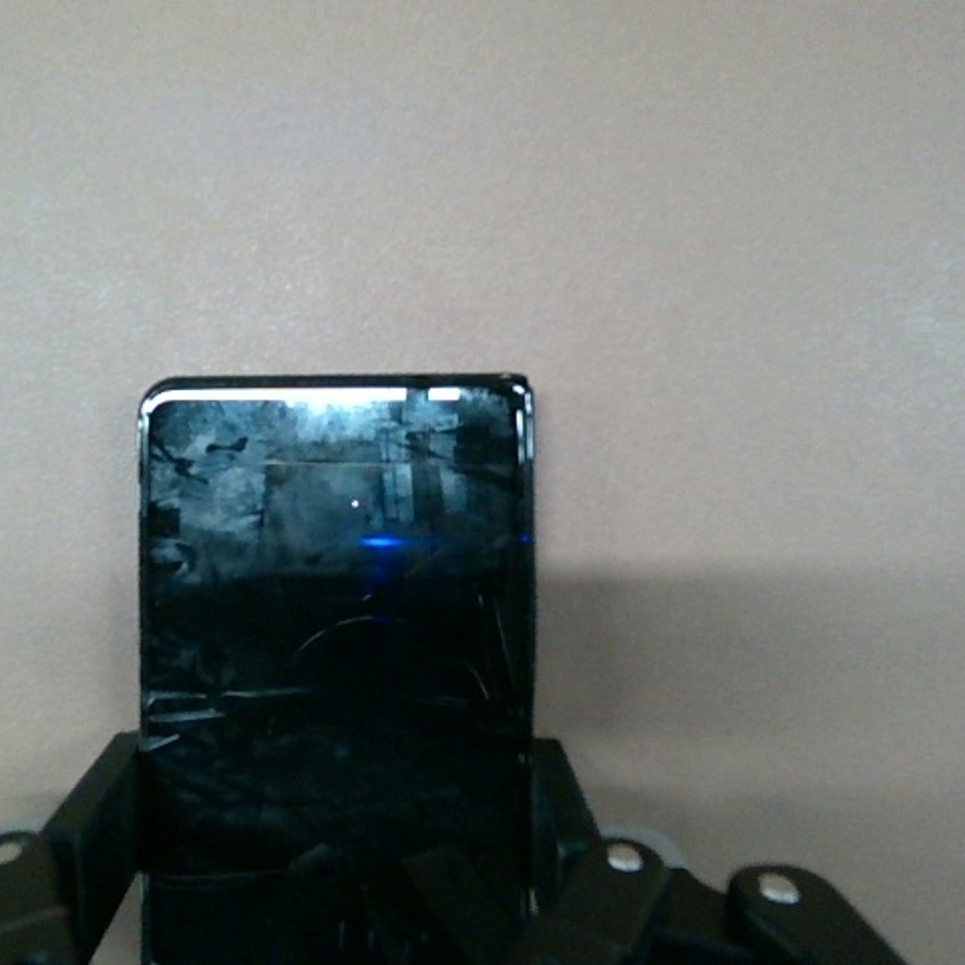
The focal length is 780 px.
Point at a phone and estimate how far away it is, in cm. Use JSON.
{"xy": [338, 521], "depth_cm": 13.9}
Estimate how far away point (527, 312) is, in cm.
15.3
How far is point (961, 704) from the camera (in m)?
0.152
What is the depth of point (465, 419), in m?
0.139
